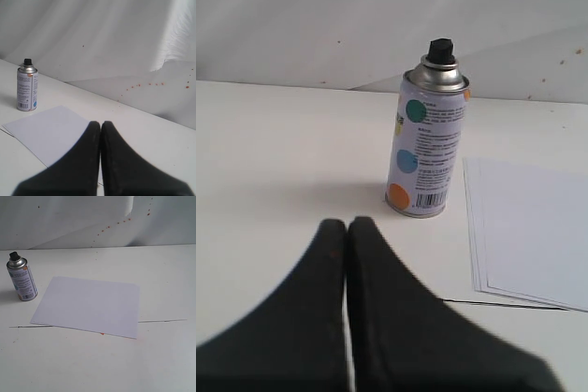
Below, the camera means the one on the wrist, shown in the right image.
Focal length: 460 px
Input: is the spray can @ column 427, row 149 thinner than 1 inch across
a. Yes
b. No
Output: b
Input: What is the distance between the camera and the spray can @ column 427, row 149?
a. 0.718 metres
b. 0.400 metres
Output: b
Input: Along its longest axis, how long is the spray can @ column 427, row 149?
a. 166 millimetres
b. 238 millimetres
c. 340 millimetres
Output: a
